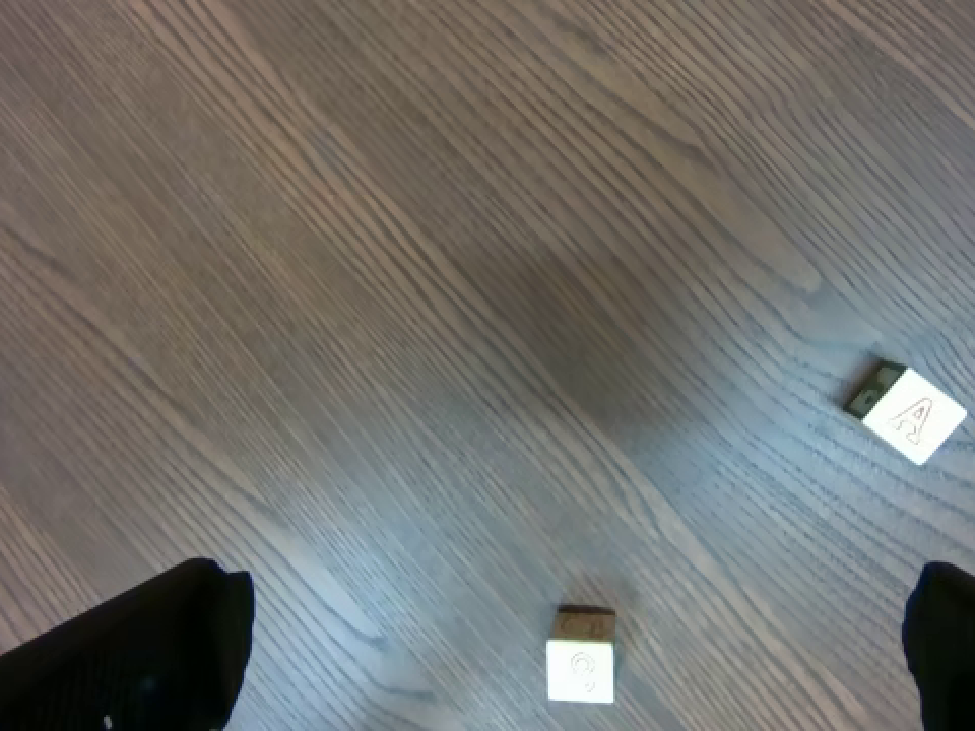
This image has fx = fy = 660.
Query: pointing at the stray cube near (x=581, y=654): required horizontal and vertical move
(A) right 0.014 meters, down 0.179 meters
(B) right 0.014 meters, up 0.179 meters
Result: (A) right 0.014 meters, down 0.179 meters
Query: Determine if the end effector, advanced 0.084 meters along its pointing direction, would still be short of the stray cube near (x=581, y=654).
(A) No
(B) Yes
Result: (B) Yes
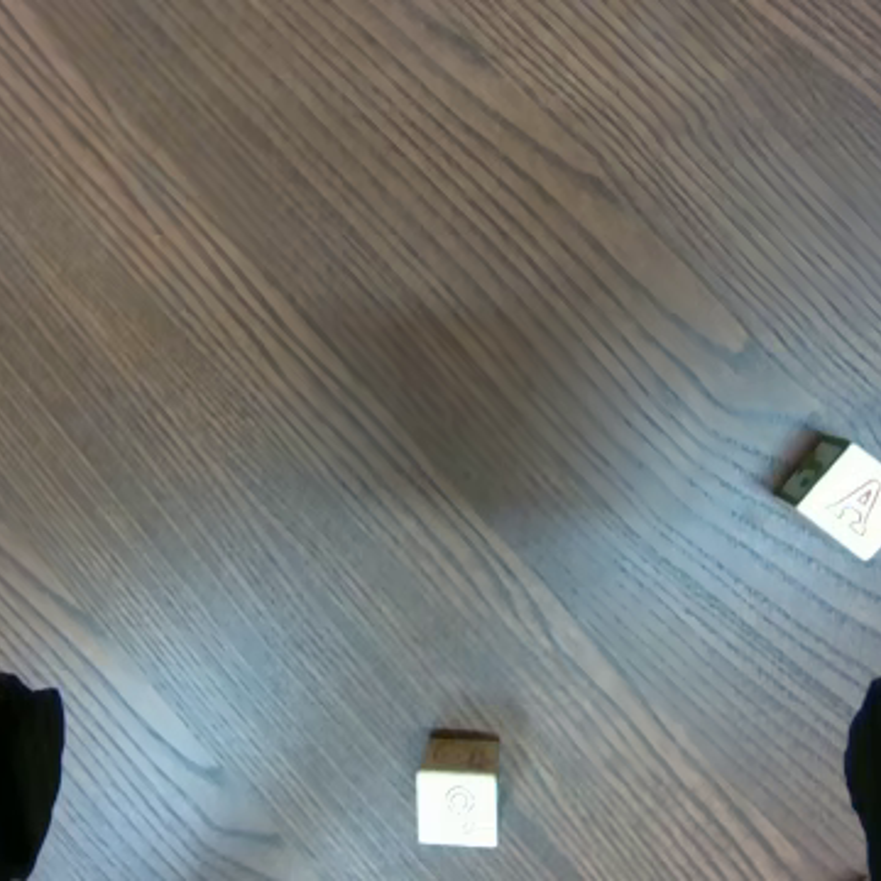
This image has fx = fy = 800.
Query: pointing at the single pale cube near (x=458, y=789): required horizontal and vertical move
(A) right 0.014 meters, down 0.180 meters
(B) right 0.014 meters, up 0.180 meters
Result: (A) right 0.014 meters, down 0.180 meters
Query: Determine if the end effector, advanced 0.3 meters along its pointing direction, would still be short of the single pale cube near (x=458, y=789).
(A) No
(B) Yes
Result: (A) No
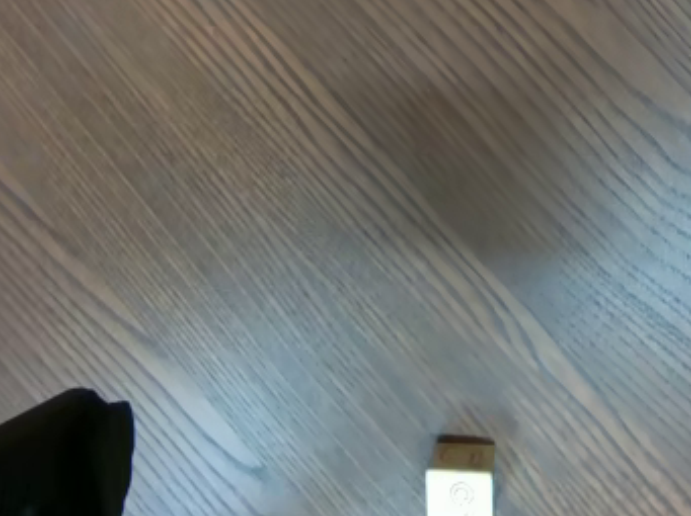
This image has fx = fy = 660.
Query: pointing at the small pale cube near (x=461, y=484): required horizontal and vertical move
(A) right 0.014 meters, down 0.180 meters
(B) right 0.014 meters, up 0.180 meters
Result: (A) right 0.014 meters, down 0.180 meters
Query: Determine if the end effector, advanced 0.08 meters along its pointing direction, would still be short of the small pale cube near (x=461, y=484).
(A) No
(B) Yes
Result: (B) Yes
